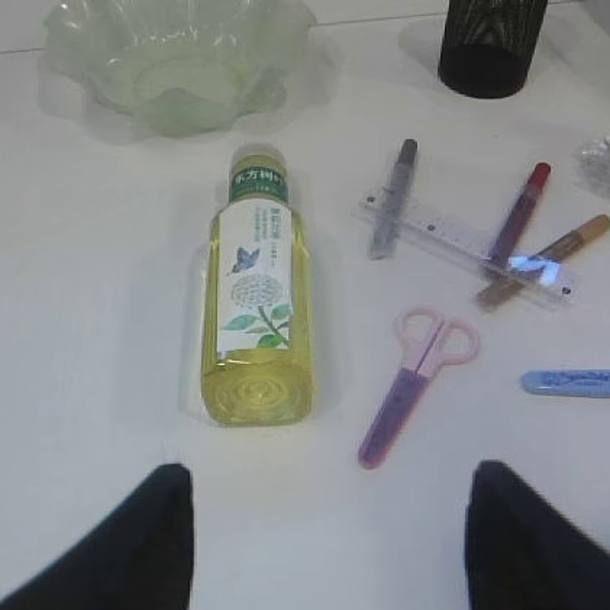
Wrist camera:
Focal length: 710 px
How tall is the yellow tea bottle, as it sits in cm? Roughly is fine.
I'd say 6 cm.

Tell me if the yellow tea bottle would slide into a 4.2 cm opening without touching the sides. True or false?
False

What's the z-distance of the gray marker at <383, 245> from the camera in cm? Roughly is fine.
I'd estimate 50 cm.

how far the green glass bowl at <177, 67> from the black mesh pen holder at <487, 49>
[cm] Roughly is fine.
I get 27 cm.

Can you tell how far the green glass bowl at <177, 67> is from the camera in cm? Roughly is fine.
Close to 63 cm.

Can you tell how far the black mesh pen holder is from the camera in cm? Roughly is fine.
Looks like 60 cm.

